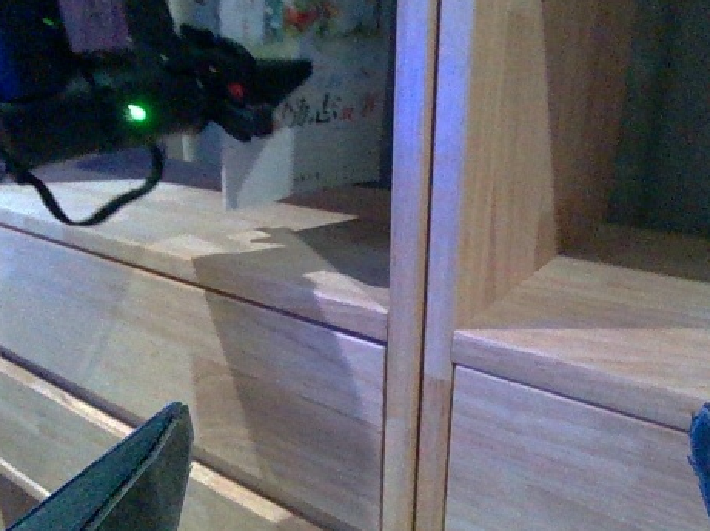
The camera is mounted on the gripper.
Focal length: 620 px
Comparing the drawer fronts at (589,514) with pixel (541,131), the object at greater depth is pixel (541,131).
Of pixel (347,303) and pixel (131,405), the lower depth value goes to pixel (347,303).
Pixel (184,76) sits 379 millimetres from the camera.
